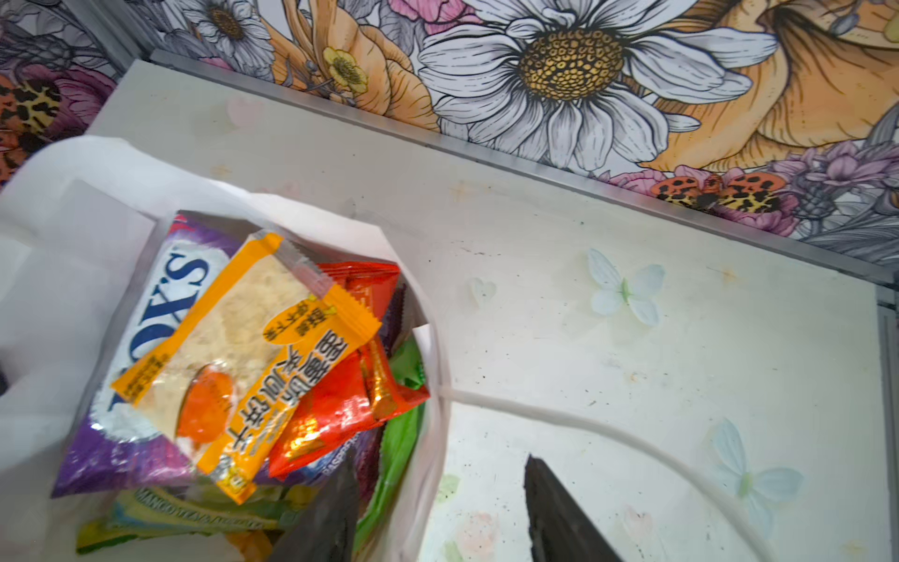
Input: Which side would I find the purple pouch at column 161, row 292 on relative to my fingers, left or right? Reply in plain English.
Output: The lateral correction needed for the purple pouch at column 161, row 292 is to the left.
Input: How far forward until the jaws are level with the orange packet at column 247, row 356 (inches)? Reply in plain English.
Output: Moving straight along its axis, the tool tip reaches the level of the orange packet at column 247, row 356 after 2.1 in.
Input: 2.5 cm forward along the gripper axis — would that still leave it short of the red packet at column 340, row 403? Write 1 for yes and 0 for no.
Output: 1
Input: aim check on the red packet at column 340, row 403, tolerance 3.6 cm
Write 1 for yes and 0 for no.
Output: 0
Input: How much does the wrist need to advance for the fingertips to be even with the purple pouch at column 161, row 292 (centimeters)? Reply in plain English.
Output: Only counting the approach direction, the purple pouch at column 161, row 292 is forward of the fingertip plane by 8.2 cm.
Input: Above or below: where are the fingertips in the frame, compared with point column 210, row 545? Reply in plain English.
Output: The fingertips appear above point column 210, row 545 in the frame.
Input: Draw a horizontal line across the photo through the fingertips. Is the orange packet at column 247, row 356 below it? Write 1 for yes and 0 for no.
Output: 0.
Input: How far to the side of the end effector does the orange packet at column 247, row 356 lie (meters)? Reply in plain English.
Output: The left/right displacement of the orange packet at column 247, row 356 relative to the tool tip is 0.084 m left.
